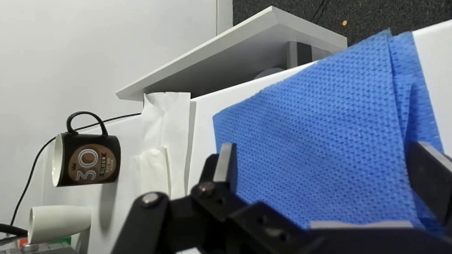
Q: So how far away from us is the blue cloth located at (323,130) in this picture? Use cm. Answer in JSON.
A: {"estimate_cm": 20.4}
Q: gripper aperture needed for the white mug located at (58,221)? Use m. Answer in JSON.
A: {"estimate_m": 0.064}
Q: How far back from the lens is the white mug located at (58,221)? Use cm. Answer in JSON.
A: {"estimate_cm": 60.7}
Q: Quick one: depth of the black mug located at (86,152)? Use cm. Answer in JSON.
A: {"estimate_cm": 50.9}
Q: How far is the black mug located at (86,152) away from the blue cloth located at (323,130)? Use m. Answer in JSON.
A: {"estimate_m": 0.448}
